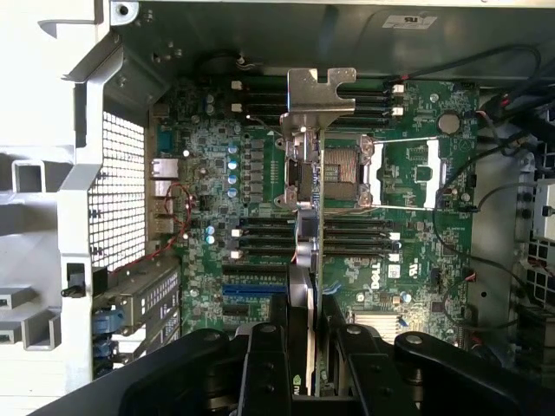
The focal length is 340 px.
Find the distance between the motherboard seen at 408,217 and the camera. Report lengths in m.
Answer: ~0.325 m
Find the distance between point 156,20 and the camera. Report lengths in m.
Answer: ~0.207 m
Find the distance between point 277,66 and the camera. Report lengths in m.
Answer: ~0.306 m
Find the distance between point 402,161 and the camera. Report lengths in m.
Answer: ~0.322 m
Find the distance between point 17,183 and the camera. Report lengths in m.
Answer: ~0.307 m
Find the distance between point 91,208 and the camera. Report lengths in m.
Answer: ~0.196 m
